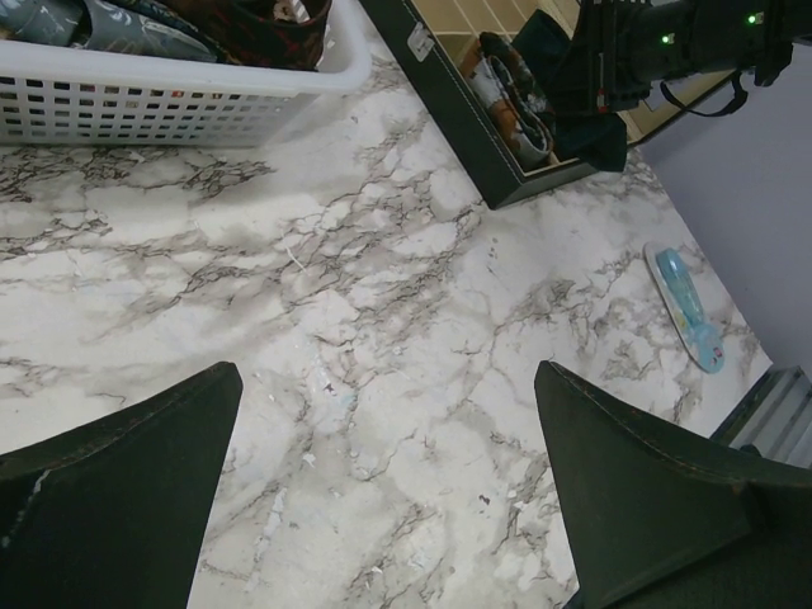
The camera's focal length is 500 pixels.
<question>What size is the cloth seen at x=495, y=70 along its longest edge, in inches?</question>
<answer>4.6 in</answer>
